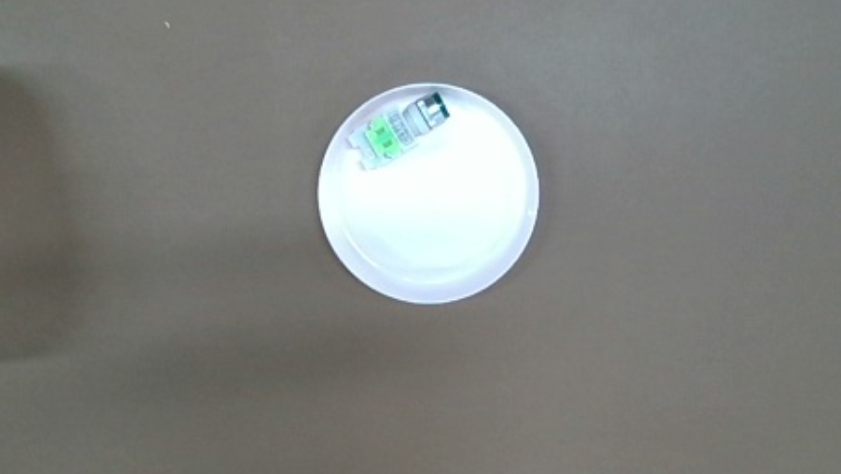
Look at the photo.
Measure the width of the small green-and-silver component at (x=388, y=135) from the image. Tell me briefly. I'd put it at 0.036 m.
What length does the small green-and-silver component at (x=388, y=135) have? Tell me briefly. Around 0.078 m long.
